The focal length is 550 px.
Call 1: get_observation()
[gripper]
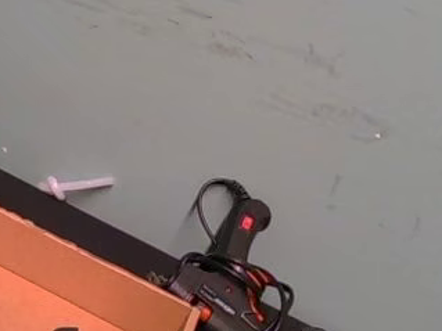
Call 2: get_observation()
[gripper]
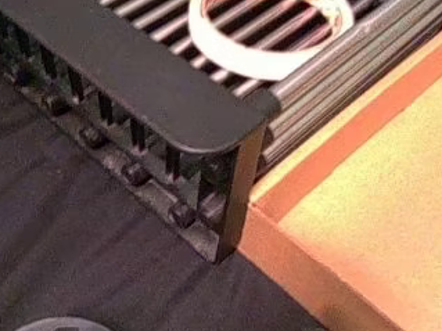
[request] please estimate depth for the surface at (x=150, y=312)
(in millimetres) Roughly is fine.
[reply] 225
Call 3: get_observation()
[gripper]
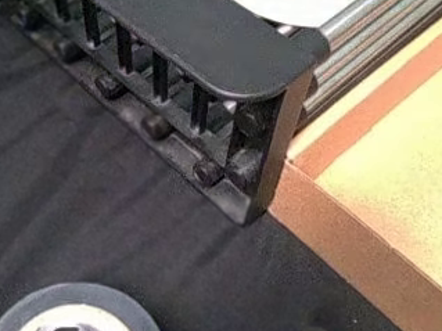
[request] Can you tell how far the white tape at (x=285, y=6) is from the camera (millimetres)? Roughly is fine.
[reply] 271
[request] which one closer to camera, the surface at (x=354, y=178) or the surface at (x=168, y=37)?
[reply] surface at (x=168, y=37)
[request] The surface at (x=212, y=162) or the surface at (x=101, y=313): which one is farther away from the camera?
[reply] surface at (x=212, y=162)
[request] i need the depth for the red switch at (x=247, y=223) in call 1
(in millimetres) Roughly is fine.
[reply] 385
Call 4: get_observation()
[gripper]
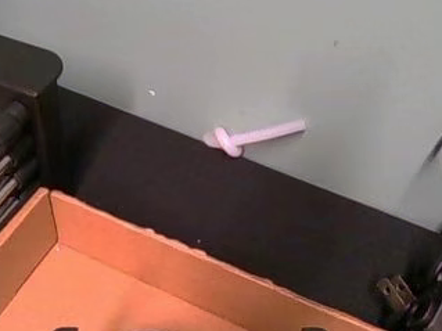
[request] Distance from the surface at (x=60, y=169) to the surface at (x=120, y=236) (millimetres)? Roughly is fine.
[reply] 54
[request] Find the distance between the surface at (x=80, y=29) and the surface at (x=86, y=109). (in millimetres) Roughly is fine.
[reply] 54
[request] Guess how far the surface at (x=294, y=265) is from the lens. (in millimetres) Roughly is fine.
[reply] 292
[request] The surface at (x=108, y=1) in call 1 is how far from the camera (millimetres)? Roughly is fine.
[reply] 392
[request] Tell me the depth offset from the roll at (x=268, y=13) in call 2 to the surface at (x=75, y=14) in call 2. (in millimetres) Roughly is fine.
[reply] -130
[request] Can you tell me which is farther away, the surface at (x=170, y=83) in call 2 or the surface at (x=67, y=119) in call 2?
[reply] surface at (x=67, y=119) in call 2
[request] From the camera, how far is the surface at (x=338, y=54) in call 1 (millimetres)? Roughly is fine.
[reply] 372
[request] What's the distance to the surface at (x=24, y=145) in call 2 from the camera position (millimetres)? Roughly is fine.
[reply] 276
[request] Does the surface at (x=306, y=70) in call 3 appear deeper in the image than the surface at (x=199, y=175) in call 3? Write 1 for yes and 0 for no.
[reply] 0
